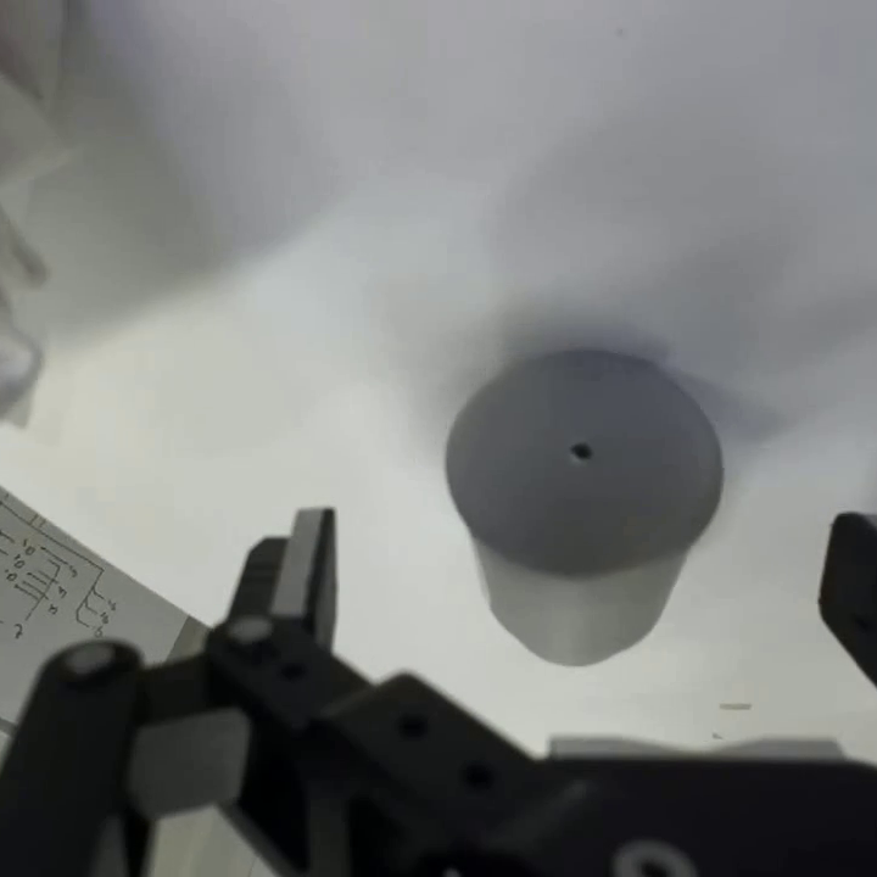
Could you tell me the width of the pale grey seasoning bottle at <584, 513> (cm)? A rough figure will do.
about 4 cm

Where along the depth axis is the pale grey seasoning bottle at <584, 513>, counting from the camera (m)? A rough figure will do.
about 0.15 m

